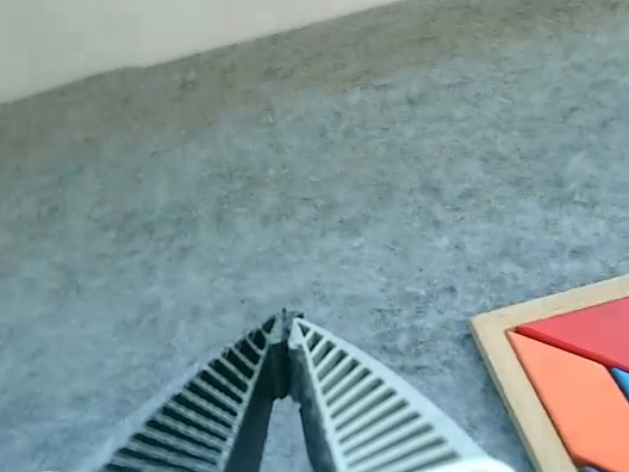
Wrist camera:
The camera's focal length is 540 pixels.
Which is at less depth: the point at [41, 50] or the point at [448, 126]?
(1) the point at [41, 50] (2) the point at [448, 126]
(2) the point at [448, 126]
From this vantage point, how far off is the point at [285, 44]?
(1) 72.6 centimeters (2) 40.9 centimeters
(2) 40.9 centimeters
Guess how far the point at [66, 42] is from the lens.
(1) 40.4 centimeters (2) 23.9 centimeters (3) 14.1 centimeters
(1) 40.4 centimeters
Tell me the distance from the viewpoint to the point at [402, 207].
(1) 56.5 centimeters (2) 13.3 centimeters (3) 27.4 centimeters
(3) 27.4 centimeters
